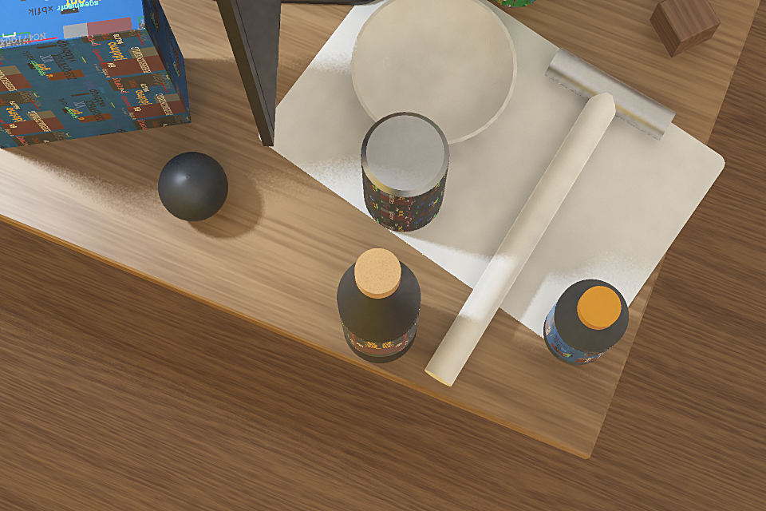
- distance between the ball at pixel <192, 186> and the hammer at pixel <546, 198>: 11.2 in
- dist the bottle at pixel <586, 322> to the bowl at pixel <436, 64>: 11.2 in
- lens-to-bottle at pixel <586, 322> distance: 37.2 in
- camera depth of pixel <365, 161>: 38.1 in
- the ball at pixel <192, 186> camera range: 40.6 in
